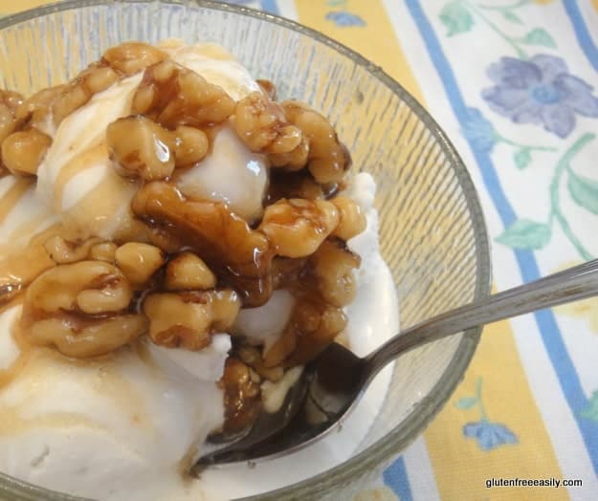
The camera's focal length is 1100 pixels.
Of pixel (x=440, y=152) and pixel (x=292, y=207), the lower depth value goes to pixel (x=292, y=207).
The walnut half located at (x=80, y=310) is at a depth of 24 centimeters.
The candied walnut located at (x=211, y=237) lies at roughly 24 centimeters from the camera.
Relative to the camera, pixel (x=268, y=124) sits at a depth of 25 centimeters.
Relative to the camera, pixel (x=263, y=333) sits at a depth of 27 centimeters.
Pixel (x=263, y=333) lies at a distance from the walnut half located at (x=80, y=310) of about 5 centimeters.
